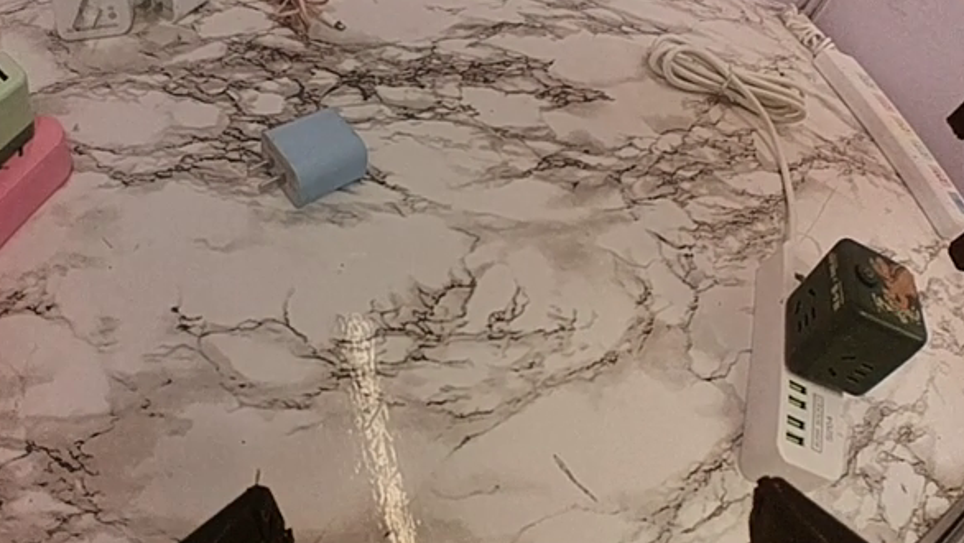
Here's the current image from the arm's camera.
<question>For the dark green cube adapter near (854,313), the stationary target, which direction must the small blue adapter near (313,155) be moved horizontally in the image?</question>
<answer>right</answer>
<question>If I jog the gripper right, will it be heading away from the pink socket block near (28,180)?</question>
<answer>yes</answer>
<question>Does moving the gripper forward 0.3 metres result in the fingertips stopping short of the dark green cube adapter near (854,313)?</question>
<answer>no</answer>
